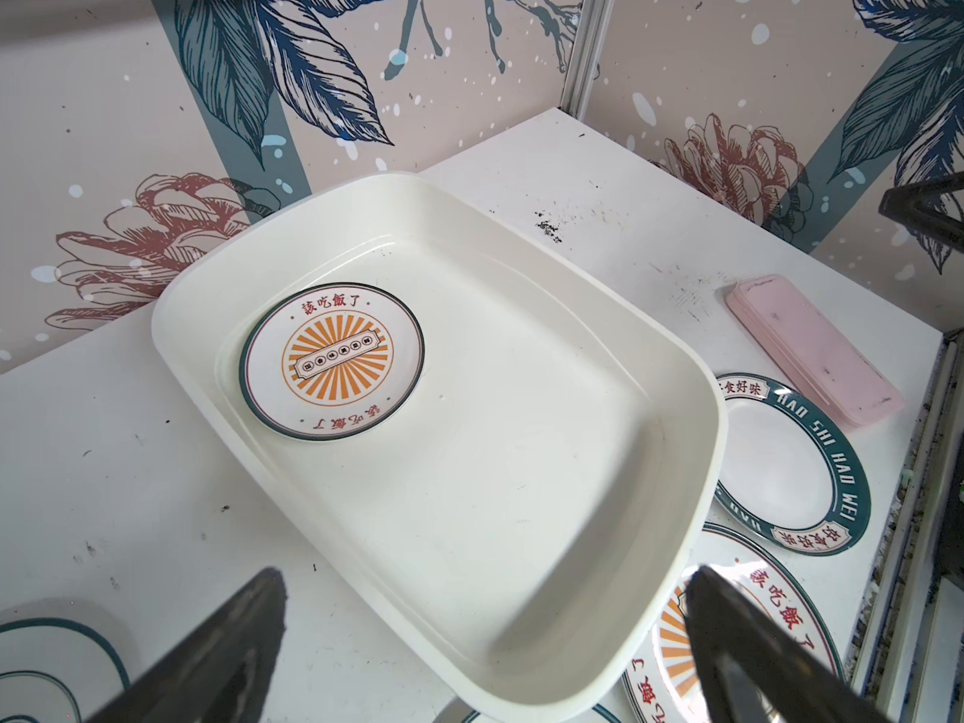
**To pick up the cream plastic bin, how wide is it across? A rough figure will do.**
Roughly 328 millimeters.

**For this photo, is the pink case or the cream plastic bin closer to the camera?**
The cream plastic bin.

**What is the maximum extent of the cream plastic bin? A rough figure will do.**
Roughly 470 millimeters.

